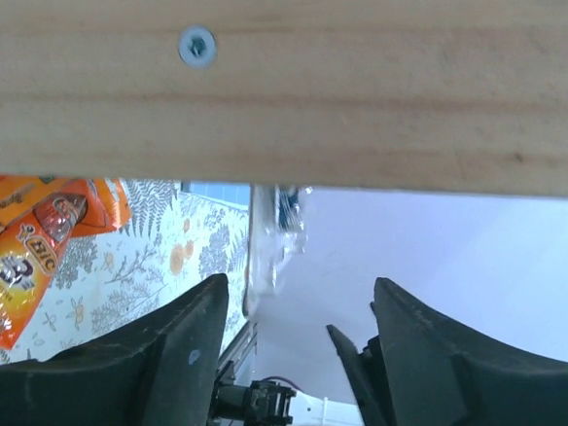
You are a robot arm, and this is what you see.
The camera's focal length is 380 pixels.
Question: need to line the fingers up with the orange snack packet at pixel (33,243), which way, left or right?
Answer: Left.

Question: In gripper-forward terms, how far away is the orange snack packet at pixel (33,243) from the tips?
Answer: Approximately 0.078 m.

